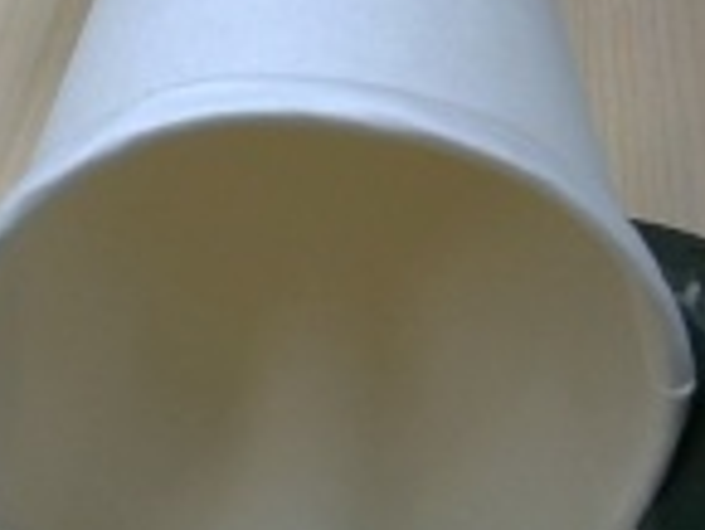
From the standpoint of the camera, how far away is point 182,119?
0.205ft

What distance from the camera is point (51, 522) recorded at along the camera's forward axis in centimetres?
8.0

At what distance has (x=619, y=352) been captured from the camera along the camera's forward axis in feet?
0.23

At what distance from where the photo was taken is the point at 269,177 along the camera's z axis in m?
0.07

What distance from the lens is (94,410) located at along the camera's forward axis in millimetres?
74

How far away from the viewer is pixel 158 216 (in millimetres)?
66

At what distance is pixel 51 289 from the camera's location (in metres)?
0.07

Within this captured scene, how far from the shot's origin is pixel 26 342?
70 millimetres

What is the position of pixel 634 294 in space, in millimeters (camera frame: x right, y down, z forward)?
(17, 2, 68)

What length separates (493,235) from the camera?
0.217ft
